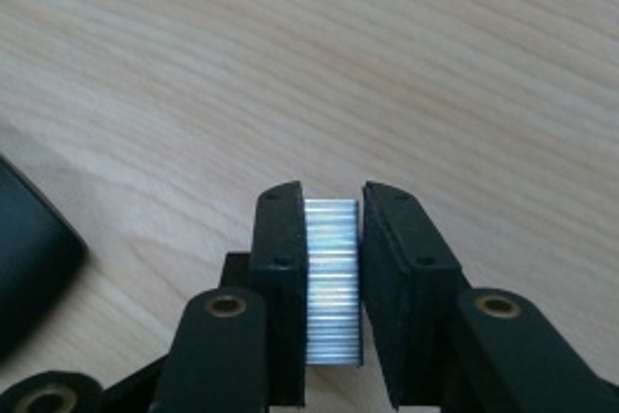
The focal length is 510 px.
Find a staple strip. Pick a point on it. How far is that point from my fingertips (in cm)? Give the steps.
Where the fingertips would meet: at (330, 221), depth: about 11.2 cm
Staple strip: at (334, 282), depth: about 9.7 cm
Forward = object depth - fingertip depth = 9.7 - 11.2 = -1.5 cm
Right of the fingertips: about 0.0 cm
Down from the fingertips: about 1.1 cm
Total distance = sqrt(forward^2 + right^2 + down^2) = sqrt((-1.5)^2 + 0.0^2 + 1.1^2) = 1.9 cm
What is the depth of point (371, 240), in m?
0.093
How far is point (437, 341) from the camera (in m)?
0.075
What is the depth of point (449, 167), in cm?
13.7
